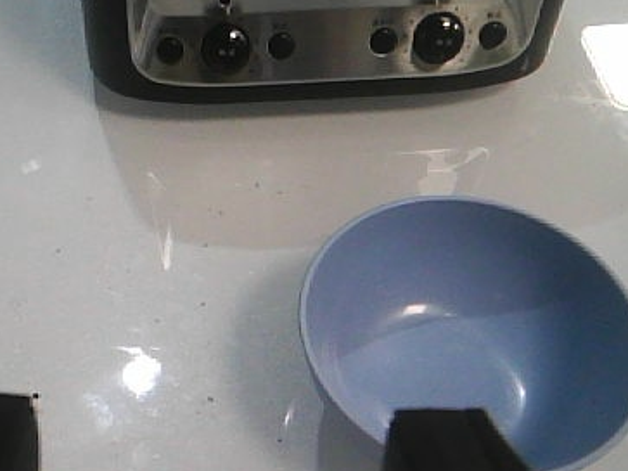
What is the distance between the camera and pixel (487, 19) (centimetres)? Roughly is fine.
That's 47 centimetres.
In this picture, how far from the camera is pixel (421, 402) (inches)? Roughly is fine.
Its depth is about 15 inches.
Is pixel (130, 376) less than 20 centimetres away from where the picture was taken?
No
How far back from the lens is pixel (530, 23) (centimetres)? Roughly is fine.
Depth: 48 centimetres.
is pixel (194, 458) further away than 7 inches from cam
Yes
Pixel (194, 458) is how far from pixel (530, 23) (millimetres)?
Estimated: 292 millimetres.
